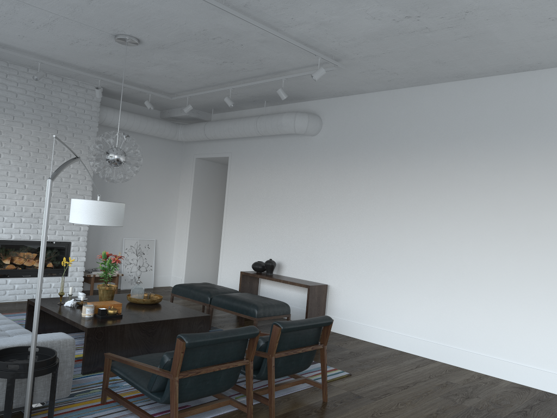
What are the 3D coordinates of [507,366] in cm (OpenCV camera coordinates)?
(236, 162, 497)

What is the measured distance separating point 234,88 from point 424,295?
3.60m

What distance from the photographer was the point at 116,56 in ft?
19.1

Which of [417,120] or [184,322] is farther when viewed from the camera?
[417,120]

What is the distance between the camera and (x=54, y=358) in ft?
9.22

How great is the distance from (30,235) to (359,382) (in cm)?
494

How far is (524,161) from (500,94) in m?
0.79

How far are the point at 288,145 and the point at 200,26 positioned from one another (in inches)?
116

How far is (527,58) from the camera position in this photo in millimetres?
4712

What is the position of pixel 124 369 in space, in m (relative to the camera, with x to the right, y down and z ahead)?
(-1.09, 1.14, 3.41)

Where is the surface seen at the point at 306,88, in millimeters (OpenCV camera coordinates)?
(377, -1614, 6491)

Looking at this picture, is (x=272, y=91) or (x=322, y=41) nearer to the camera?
(x=322, y=41)

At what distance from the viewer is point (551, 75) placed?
16.1ft

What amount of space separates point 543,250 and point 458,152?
4.59ft

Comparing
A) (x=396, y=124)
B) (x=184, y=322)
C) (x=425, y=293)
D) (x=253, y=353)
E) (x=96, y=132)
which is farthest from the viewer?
(x=96, y=132)

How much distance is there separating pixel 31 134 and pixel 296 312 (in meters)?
4.47

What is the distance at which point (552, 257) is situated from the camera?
4.78 metres

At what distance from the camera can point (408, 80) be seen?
225 inches

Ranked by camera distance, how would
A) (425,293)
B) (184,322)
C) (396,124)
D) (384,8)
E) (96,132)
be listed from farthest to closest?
(96,132) > (396,124) > (425,293) > (184,322) > (384,8)

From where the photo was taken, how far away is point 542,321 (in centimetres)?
480

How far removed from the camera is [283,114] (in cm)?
690

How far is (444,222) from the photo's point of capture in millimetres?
5566

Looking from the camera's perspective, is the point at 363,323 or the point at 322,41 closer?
the point at 322,41
